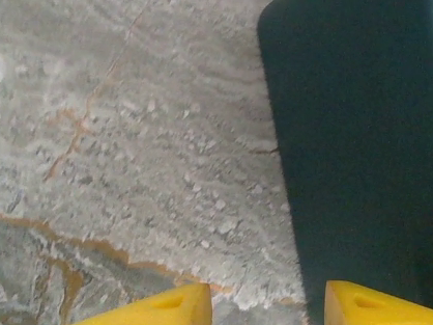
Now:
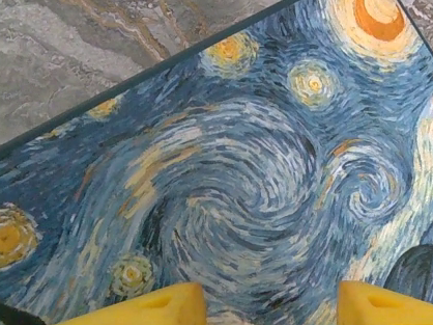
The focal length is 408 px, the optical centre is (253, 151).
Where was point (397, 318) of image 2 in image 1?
on the gripper
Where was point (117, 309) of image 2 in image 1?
on the gripper
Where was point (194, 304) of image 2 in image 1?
on the gripper
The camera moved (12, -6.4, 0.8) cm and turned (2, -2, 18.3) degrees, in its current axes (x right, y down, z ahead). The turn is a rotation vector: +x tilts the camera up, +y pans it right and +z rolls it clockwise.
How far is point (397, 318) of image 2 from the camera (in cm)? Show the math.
Same point in image 1: it moves with the camera, so can't triangulate
Estimated depth: about 7.1 cm
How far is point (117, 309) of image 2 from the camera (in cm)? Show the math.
Same point in image 1: it moves with the camera, so can't triangulate
Estimated depth: about 7.7 cm
